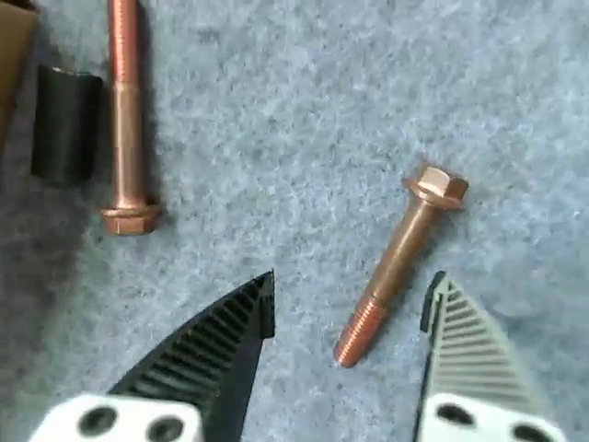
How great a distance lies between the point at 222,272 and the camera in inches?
5.61

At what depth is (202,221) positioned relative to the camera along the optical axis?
13.9 centimetres

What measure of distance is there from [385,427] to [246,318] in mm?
84

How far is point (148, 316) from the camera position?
5.88 inches

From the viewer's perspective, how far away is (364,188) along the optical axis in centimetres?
13.3

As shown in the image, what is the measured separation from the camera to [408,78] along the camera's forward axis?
123mm

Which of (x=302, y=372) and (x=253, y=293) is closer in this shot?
(x=253, y=293)

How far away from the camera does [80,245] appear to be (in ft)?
0.48

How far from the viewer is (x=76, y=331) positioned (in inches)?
6.08

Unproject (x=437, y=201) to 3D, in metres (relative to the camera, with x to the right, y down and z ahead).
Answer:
(0.044, -0.004, 0.124)

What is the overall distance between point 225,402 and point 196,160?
7.6cm

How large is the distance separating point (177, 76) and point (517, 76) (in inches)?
3.94

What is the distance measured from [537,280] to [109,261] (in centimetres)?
14.4

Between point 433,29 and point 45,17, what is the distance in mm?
114

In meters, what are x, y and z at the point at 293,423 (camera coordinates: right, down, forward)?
(0.002, 0.077, 0.156)

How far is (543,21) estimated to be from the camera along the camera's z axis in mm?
116

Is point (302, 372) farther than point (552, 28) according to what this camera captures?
Yes

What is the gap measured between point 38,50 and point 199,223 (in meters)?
0.07

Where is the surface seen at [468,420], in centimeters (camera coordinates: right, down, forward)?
(3.2, 3.6, 7.4)

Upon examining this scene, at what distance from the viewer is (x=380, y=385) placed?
0.15 m

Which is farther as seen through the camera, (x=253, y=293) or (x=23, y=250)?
(x=23, y=250)
